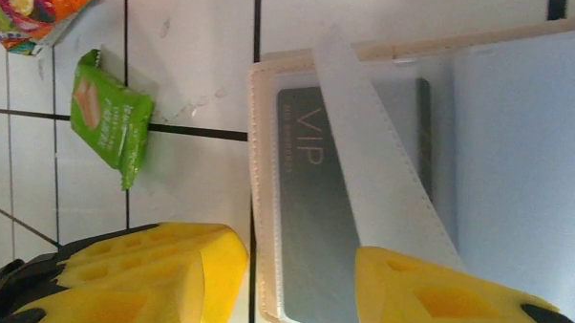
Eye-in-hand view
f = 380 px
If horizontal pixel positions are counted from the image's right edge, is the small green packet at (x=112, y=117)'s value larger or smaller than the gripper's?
larger
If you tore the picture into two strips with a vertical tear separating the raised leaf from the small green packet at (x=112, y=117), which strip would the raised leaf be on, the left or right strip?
right
